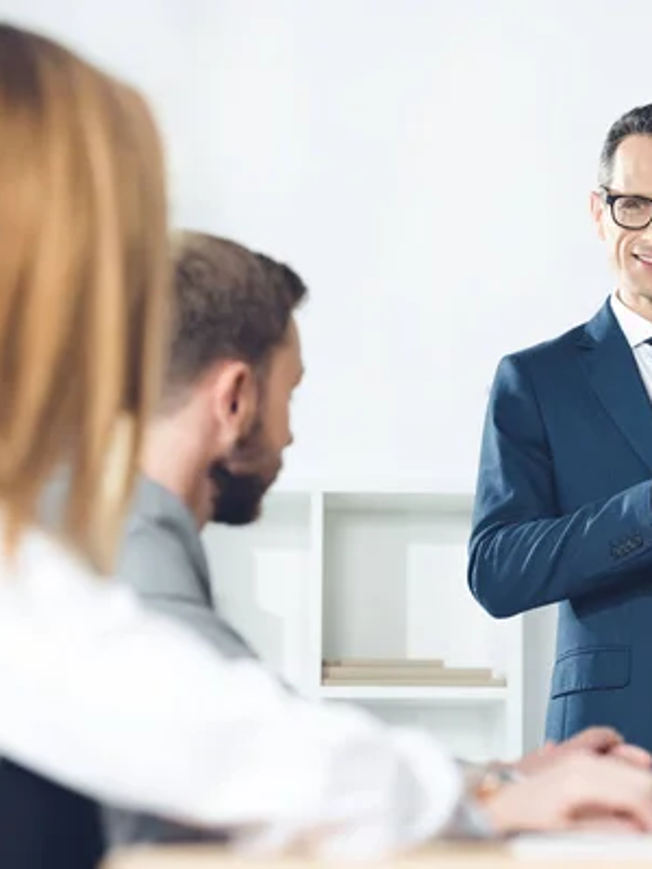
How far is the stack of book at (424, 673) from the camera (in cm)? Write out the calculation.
Edges: (321, 677), (502, 679)
Actual size ≈ 33.4 cm
Size in the image = √((502 - 321)² + (679 - 677)²) = 181 px
Focal length ≈ 1780 px
Depth = focal length × actual size / size in the image = 1780 × 33.4 / 181 = 328.5 cm
